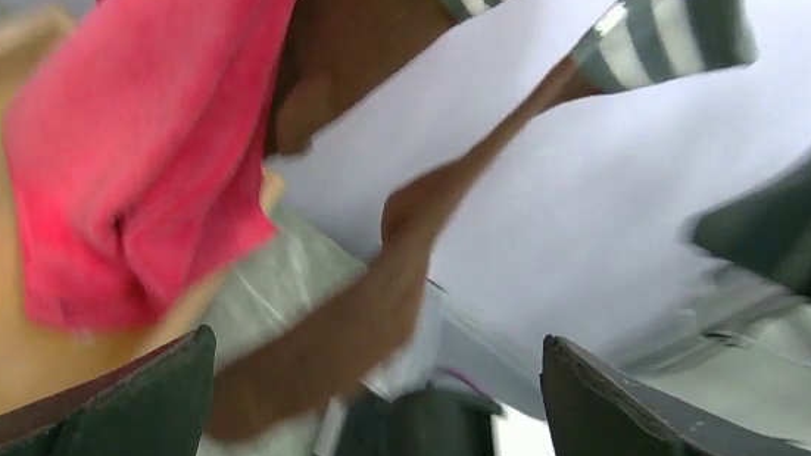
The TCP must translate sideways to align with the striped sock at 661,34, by 9 cm right.
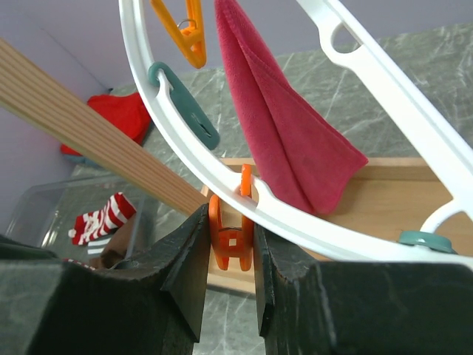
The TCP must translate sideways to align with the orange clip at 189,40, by 3 cm left.
